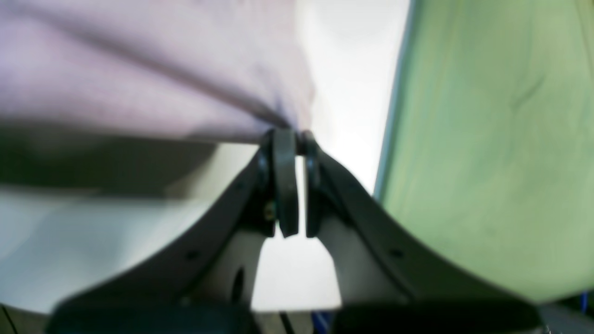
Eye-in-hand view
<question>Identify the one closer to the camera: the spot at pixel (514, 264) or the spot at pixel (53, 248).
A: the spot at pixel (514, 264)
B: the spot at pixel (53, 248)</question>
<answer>B</answer>
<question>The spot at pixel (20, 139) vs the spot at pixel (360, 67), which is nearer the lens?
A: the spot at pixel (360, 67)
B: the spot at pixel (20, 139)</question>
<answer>B</answer>
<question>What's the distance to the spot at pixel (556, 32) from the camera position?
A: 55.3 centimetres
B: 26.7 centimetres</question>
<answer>B</answer>
